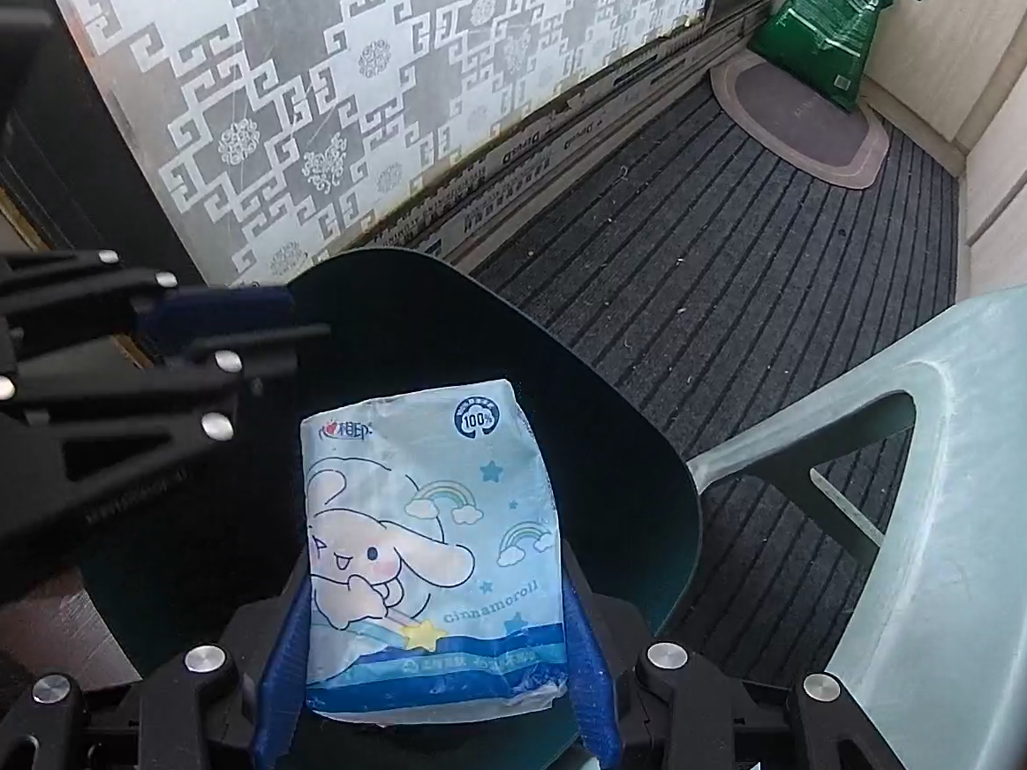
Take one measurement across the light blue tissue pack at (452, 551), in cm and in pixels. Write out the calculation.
True size ≈ 5.2 cm
Edges: (309, 560), (559, 546)
Size in the image = √((559 - 309)² + (560 - 546)²) = 250 px
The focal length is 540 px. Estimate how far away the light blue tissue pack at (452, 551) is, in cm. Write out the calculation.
Distance from the camera = focal length × true size / size in the image = 540 × 5.2 / 250 = 11.2 cm
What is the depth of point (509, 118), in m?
0.48
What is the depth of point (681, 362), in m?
0.54
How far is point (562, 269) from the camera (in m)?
0.59
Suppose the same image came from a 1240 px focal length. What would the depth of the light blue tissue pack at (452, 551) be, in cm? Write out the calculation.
Distance from the camera = focal length × true size / size in the image = 1240 × 5.2 / 250 = 25.8 cm
